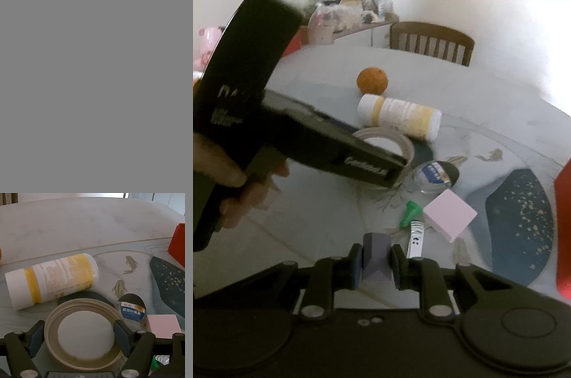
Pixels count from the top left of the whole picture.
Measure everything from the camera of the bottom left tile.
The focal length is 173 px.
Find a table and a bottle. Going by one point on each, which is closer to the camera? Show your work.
Table: at (59, 226), depth ≈ 35.6 cm
Bottle: at (52, 280), depth ≈ 18.2 cm
Depths: 18.2 < 35.6
Answer: bottle
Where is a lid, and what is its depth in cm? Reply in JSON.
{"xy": [84, 336], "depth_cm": 14.4}
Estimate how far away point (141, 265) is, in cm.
27.6
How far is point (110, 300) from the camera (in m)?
0.218
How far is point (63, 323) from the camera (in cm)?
15.2
